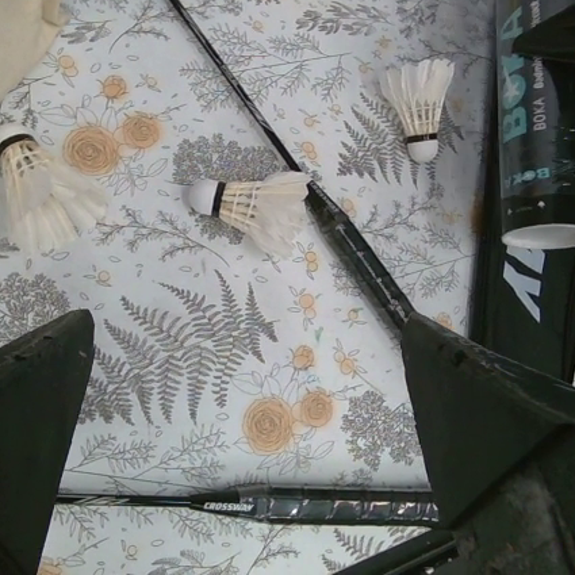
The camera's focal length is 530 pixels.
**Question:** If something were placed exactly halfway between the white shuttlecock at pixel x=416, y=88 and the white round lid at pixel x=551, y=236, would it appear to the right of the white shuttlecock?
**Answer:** yes

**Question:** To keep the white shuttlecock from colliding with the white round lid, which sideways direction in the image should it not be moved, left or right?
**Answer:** right

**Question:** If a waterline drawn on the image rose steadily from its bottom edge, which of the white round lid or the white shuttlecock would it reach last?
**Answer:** the white shuttlecock

